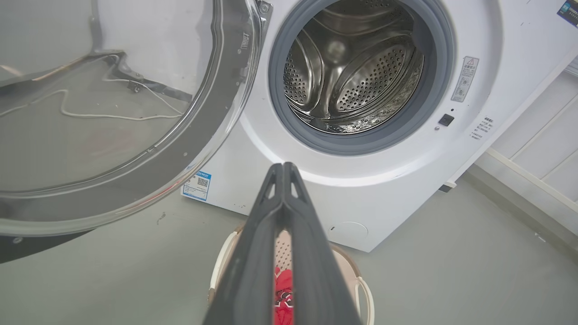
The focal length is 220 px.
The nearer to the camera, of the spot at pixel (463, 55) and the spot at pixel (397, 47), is the spot at pixel (463, 55).
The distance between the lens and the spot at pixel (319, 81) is 80.7 centimeters.
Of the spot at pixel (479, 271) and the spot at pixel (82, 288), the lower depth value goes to the spot at pixel (82, 288).
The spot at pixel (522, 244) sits 108.7 centimeters from the camera.
